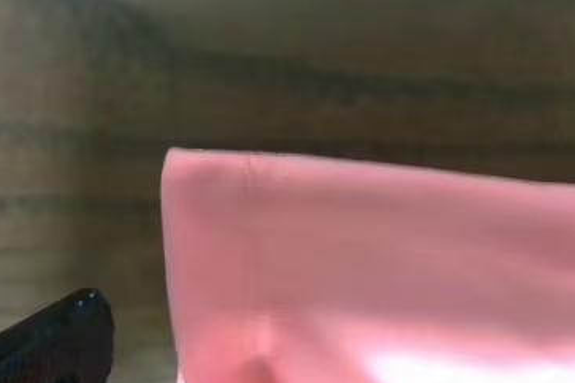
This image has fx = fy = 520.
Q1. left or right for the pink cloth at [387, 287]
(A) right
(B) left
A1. A

